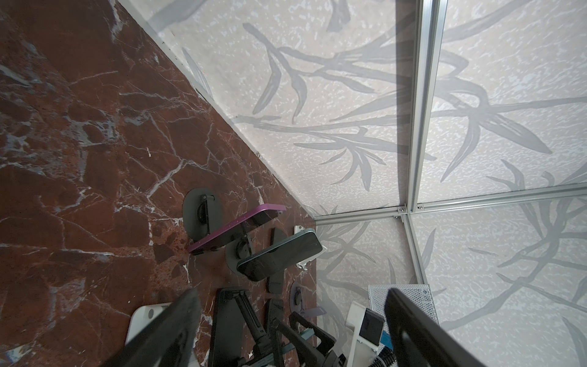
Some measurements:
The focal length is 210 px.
distance from camera to pixel 139,43	29.3 centimeters
direct distance the teal-edged phone at 279,257–pixel 139,43	37.1 centimeters
true distance pixel 276,36 to pixel 186,261	36.4 centimeters
farther of the teal-edged phone at 279,257 and pixel 91,185	the teal-edged phone at 279,257
camera-to-pixel 318,69 distance	38.7 centimeters
pixel 276,36 distance from lens	34.3 centimeters
pixel 134,158-pixel 186,261 closer to camera	pixel 134,158
straight-line distance pixel 91,185 to pixel 134,158	5.5 centimeters
